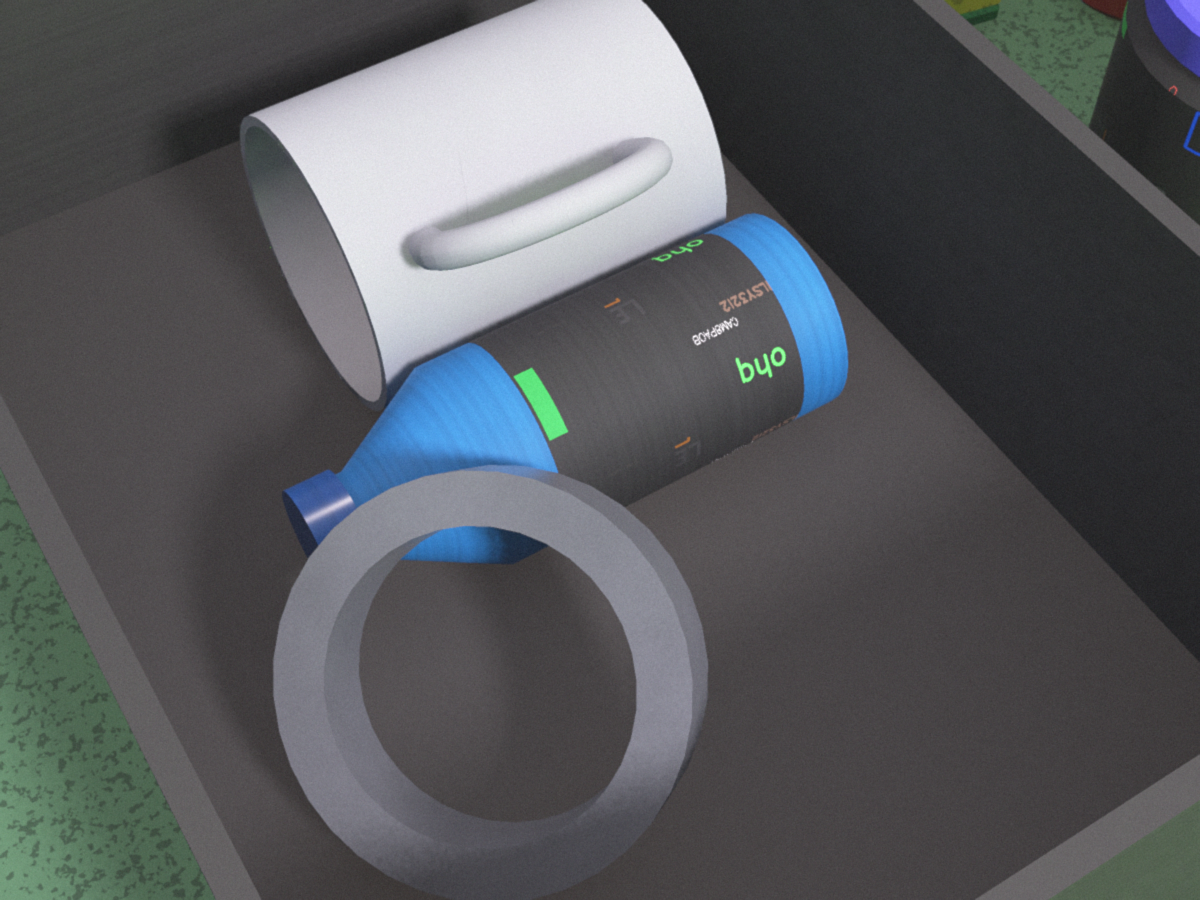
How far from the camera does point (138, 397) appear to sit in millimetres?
511

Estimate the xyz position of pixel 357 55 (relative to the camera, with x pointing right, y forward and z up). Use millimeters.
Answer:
(-83, 578, 135)

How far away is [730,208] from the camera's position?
1.826 ft

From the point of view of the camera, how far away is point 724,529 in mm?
482

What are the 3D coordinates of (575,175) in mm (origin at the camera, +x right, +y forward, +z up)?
(-7, 460, 75)

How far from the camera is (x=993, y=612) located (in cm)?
46.5

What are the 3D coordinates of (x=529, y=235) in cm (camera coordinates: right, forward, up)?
(-1.8, 42.0, 5.3)

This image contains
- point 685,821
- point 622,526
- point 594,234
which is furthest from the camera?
point 594,234

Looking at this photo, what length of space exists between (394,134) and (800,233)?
0.156 meters

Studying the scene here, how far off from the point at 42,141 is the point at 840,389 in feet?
0.860

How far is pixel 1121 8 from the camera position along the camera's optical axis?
0.605 metres

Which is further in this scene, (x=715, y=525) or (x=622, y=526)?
(x=715, y=525)

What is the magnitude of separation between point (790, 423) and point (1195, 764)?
0.211 m

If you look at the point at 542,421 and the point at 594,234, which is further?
the point at 594,234

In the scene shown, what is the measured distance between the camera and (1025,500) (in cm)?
48.7

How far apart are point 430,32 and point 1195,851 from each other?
37.9cm

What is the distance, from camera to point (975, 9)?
0.607m

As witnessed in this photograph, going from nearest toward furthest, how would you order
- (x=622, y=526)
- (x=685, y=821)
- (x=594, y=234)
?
(x=622, y=526) → (x=685, y=821) → (x=594, y=234)

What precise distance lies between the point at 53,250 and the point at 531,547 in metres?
0.207

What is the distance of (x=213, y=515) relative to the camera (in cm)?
48.5

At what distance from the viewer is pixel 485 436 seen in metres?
0.431

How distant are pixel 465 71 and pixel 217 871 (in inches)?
9.57

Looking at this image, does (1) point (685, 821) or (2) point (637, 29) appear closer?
(1) point (685, 821)
